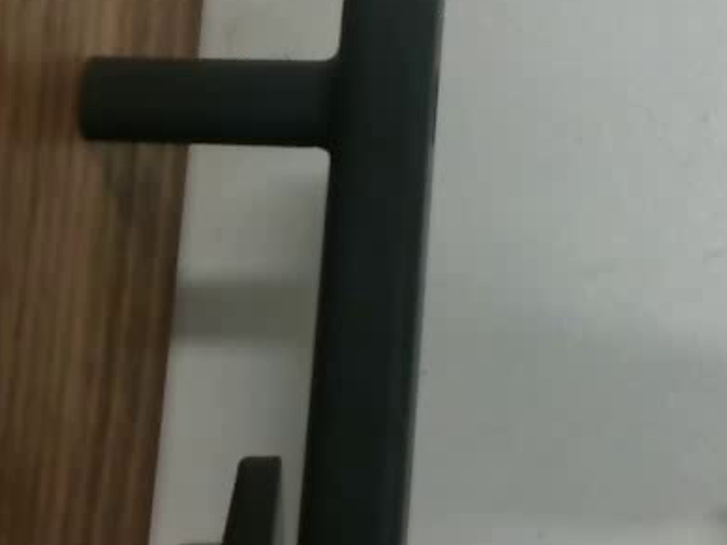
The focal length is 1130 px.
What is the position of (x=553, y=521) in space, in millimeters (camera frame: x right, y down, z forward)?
(39, 51, 235)

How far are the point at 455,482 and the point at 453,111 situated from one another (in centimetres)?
8.2

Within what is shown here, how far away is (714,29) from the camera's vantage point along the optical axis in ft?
0.808

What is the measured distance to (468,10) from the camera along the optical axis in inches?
10.18

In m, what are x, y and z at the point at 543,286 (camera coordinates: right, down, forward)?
(0.039, 0.003, 0.244)

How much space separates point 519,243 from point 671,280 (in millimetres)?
32

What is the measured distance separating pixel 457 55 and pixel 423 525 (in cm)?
10.4

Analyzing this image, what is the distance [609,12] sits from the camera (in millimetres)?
252

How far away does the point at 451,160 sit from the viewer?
25.3 cm

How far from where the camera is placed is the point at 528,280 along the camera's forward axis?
245 millimetres

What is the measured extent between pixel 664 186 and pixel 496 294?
0.136 ft

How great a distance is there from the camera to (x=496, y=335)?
24.4 centimetres

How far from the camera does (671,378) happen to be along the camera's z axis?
235 millimetres

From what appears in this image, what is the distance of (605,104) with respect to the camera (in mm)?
248

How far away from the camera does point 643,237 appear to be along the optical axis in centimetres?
24.1

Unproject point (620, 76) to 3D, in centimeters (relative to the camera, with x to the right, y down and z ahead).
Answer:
(5.6, -4.3, 24.9)

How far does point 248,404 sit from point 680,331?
9.4 cm

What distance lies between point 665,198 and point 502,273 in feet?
0.123
